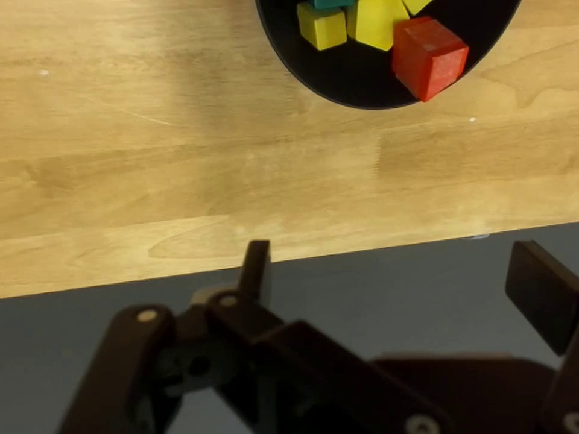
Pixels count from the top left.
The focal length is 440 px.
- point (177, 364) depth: 4.4 in
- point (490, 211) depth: 18.6 in
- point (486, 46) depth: 11.5 in
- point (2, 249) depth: 16.1 in
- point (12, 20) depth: 11.9 in
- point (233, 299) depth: 4.5 in
